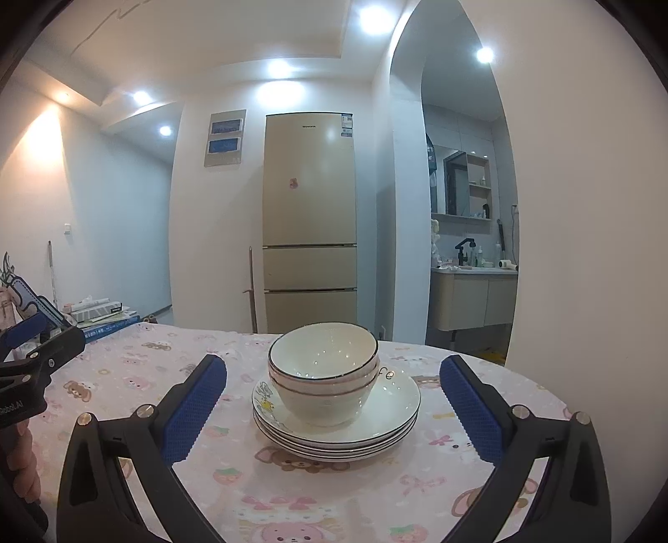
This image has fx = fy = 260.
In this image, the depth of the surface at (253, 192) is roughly 178 centimetres.
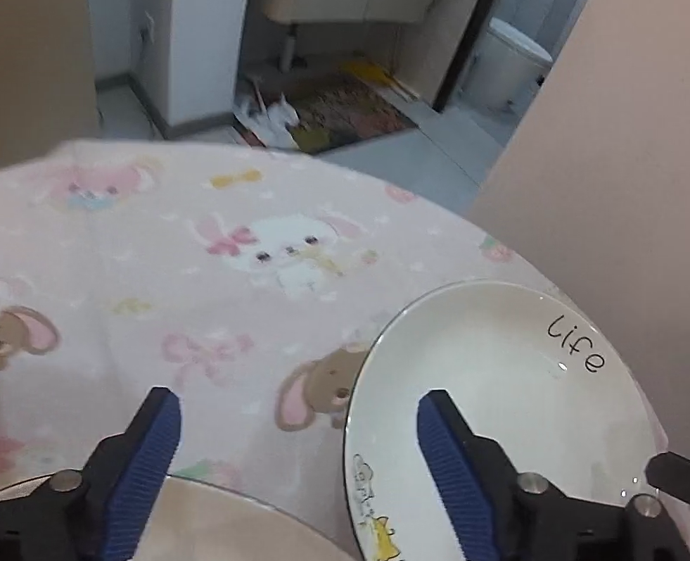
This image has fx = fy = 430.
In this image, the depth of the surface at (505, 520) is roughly 7 centimetres.
